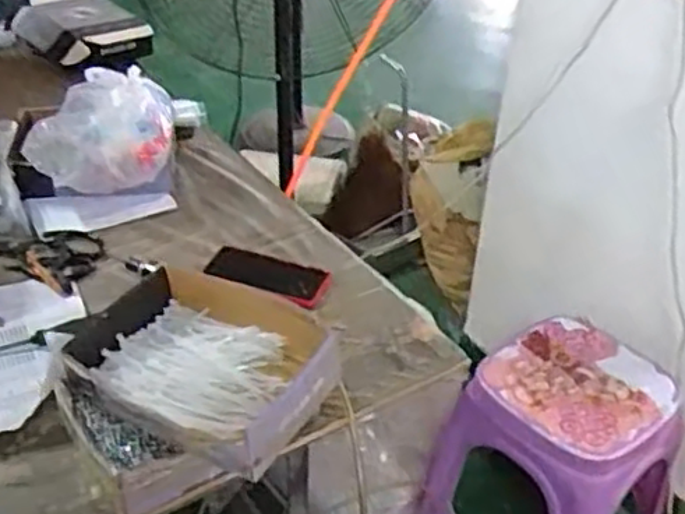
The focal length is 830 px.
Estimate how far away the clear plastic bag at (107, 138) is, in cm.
123.2
